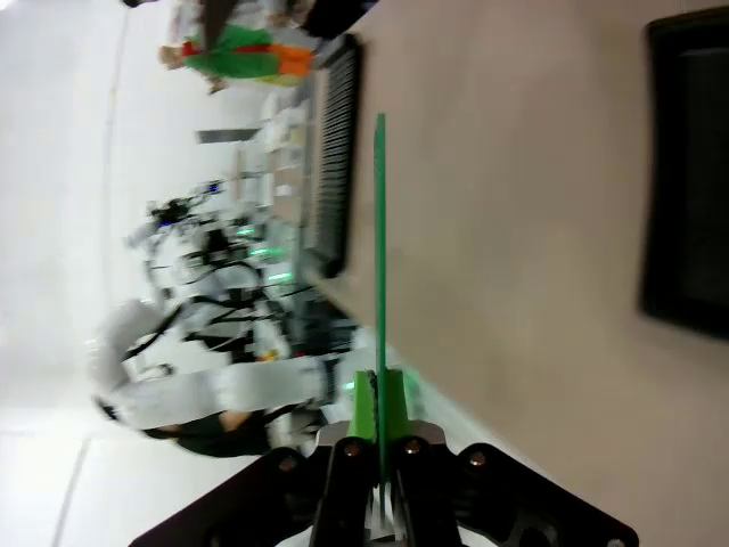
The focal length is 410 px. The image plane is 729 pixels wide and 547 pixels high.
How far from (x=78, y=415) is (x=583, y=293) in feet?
16.719

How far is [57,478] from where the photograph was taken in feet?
8.619

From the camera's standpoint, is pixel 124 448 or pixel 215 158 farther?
pixel 215 158

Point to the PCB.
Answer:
[378,261]

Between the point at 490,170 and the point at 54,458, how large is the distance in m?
4.382

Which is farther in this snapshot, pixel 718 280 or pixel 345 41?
pixel 345 41

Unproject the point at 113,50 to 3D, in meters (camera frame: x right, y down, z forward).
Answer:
(-3.251, -2.977, 3.956)

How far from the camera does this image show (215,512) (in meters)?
0.084

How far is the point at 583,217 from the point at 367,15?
642 mm

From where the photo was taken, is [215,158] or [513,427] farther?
[215,158]

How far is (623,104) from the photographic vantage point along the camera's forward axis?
0.783ft

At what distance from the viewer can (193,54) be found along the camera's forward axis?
2744 millimetres

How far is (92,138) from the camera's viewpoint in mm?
4190

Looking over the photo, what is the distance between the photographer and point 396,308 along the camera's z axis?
1.978 ft

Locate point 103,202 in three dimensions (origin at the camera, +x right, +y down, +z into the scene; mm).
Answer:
(-3386, -1028, 4461)

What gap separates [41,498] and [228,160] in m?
4.445

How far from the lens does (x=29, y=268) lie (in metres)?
4.097

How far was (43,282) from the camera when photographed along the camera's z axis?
4.240 meters
